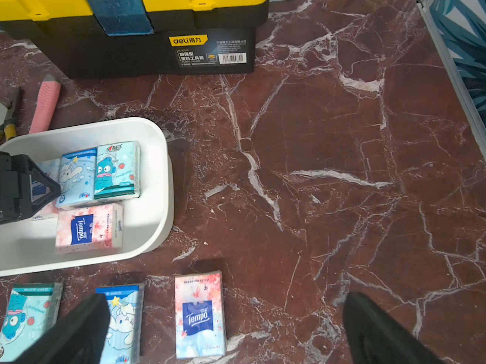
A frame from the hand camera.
If a vertical line through the gripper splits the frame and I delete the piece lacking the teal cartoon pack @ [118, 156], is it the left or right piece that gets deleted? -> Right.
Swinging the camera right or left: which one points it more at the toolbox @ [120, 10]? -> Left.
Are both of these false from the camera's view: 'the teal cartoon pack @ [118, 156] is left of the gripper' and 'the gripper is right of the teal cartoon pack @ [118, 156]'? -> No.
If the robot's rightward approach in the camera view was meant to end in line with the light blue pack @ [125, 296], which error did it make, stopped short or overshot? -> Overshot.
In a top-bottom mirrored copy of this photo, which side shows the toolbox @ [120, 10], left or right? -> Left.
